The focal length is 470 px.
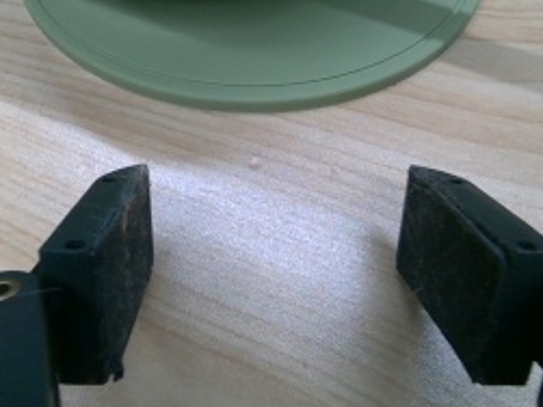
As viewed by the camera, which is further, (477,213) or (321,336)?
(321,336)

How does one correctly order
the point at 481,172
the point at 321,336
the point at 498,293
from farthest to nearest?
the point at 481,172
the point at 321,336
the point at 498,293

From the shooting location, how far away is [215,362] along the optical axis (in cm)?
9.8

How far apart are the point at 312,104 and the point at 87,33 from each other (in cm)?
6.9

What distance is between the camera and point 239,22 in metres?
0.137

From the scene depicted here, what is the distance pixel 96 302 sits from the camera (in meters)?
0.065

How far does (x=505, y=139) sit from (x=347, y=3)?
60mm

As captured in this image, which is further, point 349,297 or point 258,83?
point 258,83

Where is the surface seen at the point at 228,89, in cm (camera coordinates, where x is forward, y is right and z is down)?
(12.6, -1.2, -3.1)

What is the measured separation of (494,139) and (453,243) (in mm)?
64

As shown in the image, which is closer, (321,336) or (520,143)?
(321,336)

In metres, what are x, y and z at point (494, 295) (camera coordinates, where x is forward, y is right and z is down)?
(0.068, 0.031, 0.013)

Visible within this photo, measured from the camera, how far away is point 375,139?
0.415 ft

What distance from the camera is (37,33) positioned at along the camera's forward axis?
0.448 feet

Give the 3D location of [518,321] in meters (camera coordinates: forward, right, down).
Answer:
(0.069, 0.034, 0.017)

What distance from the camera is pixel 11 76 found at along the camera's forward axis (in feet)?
0.422

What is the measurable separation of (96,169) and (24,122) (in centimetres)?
2.6

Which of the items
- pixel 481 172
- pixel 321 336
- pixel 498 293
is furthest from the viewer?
pixel 481 172

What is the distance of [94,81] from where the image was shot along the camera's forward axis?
13.0cm

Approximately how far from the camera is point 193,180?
0.384ft

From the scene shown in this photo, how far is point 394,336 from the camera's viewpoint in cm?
10.3

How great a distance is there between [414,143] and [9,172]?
0.105 metres

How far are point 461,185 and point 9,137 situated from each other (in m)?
0.109
